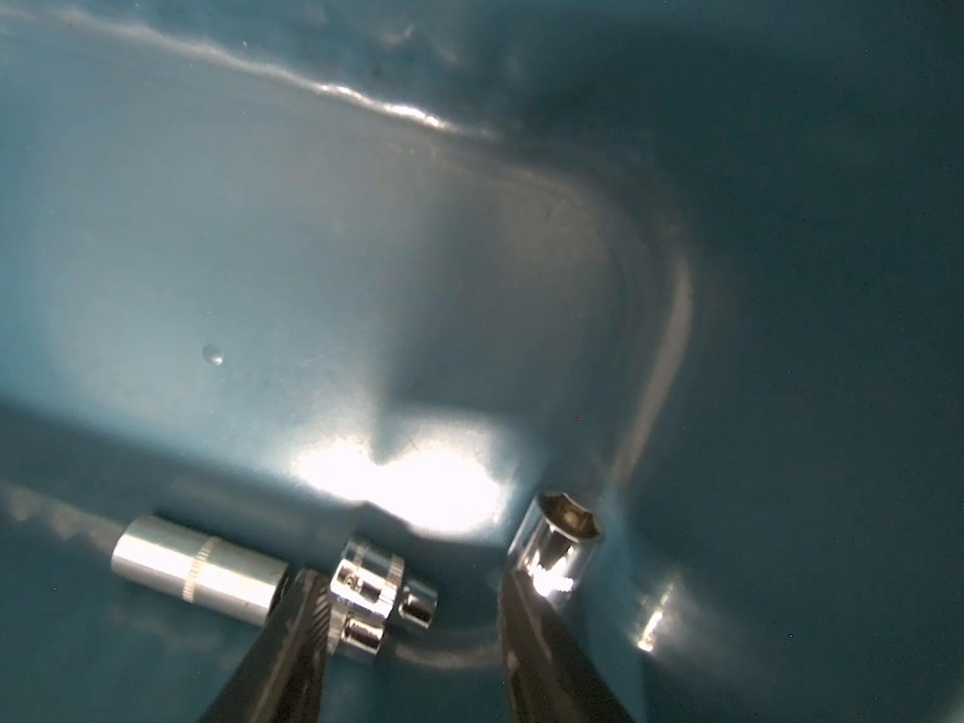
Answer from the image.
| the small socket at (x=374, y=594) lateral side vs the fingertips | left |
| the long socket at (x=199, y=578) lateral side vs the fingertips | left |
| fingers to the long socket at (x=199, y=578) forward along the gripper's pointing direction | 20 mm |
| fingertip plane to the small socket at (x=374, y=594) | 14 mm |
